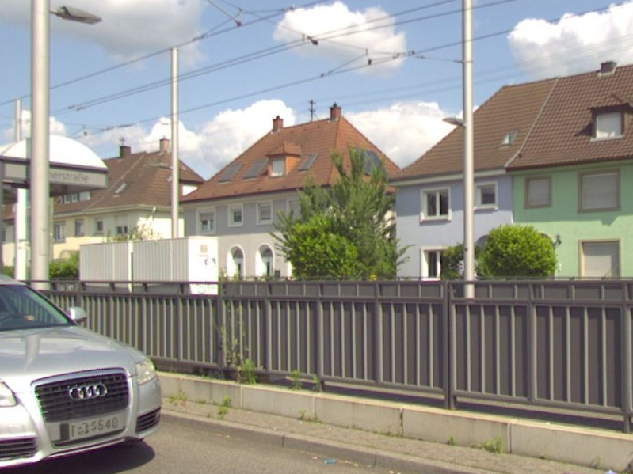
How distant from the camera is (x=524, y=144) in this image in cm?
3638

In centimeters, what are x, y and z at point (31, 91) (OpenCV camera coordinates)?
(-392, -195, 1133)

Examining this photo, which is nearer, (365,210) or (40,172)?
(40,172)

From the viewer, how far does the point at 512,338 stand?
18.2 feet

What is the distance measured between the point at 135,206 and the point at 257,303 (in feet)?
163

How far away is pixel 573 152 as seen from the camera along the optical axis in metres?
33.6

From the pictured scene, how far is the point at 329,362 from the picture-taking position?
6.87 metres

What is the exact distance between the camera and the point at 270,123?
53256 millimetres

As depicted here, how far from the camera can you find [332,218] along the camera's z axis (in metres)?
37.0

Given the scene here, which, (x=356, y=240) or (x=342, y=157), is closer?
(x=356, y=240)

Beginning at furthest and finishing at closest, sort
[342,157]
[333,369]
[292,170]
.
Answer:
1. [292,170]
2. [342,157]
3. [333,369]

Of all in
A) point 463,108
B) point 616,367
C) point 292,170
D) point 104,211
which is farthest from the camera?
point 104,211

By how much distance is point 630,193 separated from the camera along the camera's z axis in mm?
31464

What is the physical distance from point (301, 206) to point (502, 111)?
12.4 metres

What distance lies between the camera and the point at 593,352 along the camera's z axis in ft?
16.7

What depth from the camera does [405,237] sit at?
129 feet

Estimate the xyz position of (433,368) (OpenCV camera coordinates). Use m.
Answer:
(0.91, 0.99, 6.05)

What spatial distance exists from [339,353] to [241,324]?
1.31m

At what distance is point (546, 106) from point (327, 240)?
490 inches

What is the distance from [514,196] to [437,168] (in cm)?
464

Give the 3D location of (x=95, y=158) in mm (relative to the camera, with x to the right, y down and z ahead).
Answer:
(-3549, -1221, 13147)

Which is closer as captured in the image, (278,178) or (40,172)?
(40,172)

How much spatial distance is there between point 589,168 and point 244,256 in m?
22.2
